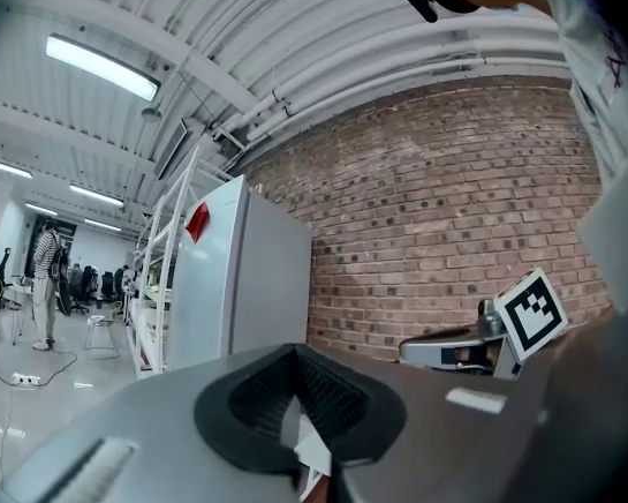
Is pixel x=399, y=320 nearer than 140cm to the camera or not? Yep.
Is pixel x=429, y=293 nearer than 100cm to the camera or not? Yep.
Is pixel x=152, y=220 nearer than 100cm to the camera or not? Nope.
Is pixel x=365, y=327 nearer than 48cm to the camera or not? Nope.
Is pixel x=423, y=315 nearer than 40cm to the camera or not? Nope.
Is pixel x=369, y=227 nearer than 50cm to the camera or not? Nope.
